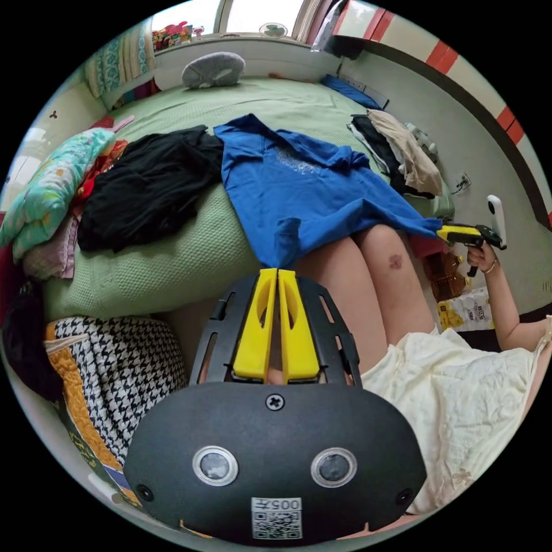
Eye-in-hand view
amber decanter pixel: Not found
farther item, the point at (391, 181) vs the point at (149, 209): The point at (391, 181)
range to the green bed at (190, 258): 31.4 centimeters
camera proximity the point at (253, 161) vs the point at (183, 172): The point at (183, 172)
